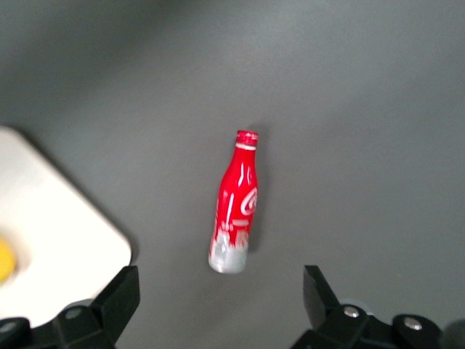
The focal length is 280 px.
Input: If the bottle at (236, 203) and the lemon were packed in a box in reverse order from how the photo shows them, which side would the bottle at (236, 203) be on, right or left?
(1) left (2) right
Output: 1
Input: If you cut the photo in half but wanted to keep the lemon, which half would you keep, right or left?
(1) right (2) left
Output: 2
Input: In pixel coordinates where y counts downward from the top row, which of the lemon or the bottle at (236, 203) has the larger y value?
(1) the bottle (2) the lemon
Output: 2
